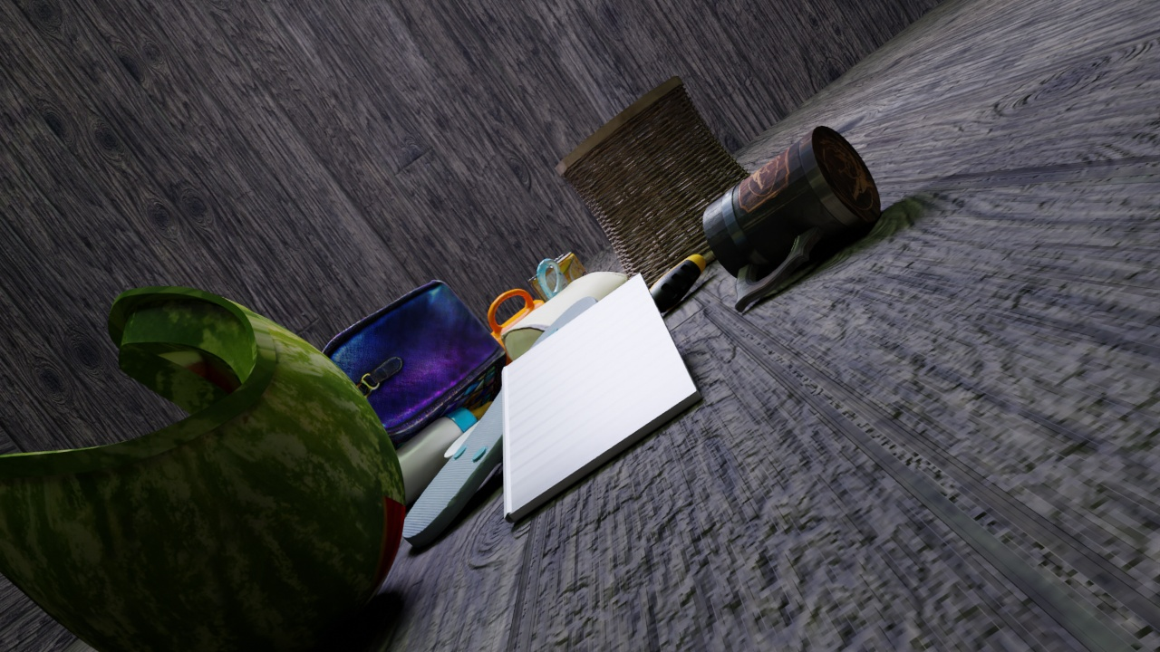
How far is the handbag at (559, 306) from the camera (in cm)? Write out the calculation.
Edges: (506, 354), (622, 273)
True size: about 14.8 cm
Apparent size = sqrt((622 - 506)^2 + (354 - 273)^2) = 141 px
Focal length: about 830 px
Depth = focal length * true size / apparent size = 830 * 14.8 / 141 = 87.1 cm
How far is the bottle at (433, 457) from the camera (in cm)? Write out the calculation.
Edges: (488, 402), (406, 505)
True size: about 13.3 cm
Apparent size = sqrt((488 - 406)^2 + (505 - 402)^2) = 132 px
Depth = focal length * true size / apparent size = 830 * 13.3 / 132 = 83.6 cm
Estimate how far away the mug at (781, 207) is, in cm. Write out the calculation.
Edges: (716, 259), (865, 162)
True size: about 13.3 cm
Apparent size = sqrt((865 - 716)^2 + (259 - 162)^2) = 178 px
Depth = focal length * true size / apparent size = 830 * 13.3 / 178 = 62.0 cm
